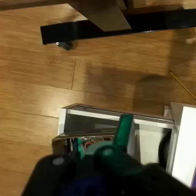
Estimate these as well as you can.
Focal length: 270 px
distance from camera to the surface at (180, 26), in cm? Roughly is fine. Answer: About 104 cm from the camera.
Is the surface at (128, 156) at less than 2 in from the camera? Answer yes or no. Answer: No
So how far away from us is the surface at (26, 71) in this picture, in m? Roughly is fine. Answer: 1.37 m or so.
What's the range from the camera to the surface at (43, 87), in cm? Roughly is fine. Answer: I'd say 136 cm.
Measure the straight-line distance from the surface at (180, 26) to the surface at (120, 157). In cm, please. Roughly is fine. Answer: My estimate is 103 cm.
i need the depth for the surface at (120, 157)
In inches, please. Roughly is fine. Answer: About 4 in from the camera.
